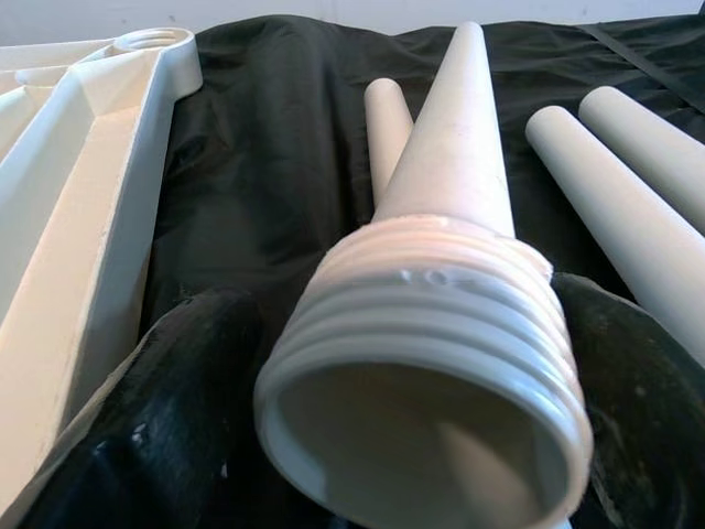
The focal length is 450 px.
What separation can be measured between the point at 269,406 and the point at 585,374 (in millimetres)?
49

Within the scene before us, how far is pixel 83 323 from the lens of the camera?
9.8cm

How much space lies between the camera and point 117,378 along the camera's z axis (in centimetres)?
6.4

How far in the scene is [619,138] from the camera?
207 millimetres

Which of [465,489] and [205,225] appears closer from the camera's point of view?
[465,489]

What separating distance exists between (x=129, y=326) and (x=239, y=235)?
50 millimetres

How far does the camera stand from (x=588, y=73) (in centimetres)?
34.4

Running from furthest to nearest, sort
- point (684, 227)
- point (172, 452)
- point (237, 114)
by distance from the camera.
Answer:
point (237, 114)
point (684, 227)
point (172, 452)

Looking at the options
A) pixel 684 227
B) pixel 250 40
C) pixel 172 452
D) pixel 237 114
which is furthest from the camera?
pixel 250 40

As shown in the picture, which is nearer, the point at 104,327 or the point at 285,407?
the point at 285,407

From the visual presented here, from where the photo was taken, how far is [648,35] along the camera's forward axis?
1.373 ft

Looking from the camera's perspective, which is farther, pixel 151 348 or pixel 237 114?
pixel 237 114

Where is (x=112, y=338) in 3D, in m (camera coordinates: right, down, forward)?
(-0.059, 0.019, 0.108)

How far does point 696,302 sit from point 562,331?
80 mm

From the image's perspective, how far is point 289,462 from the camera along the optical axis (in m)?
0.072

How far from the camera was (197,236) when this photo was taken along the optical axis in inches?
6.23

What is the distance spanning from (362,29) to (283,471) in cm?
40.6

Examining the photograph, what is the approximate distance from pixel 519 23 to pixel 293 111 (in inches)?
11.80

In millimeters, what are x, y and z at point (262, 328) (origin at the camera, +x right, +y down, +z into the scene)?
(-18, 14, 90)

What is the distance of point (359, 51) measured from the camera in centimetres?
35.2

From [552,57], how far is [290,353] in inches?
16.11

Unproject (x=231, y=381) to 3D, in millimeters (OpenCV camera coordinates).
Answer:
(-20, 20, 73)

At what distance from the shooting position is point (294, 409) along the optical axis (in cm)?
7.4
